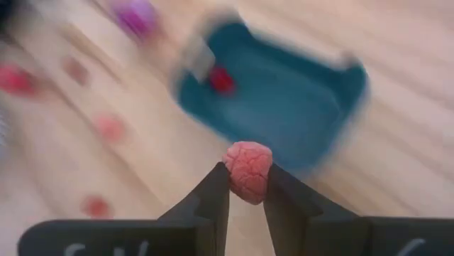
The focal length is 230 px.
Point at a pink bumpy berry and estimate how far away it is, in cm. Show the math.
Pixel: (248, 171)
Endpoints: (240, 197), (251, 141)
Apparent size = sqrt((251 - 240)**2 + (197 - 141)**2) = 57 px
True size ~ 2.6 cm
Distance from the camera = focal length * true size / apparent size = 230 * 2.6 / 57 = 10.5 cm
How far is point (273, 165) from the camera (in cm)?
10.0
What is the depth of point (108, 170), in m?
0.322
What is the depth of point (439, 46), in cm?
20.9
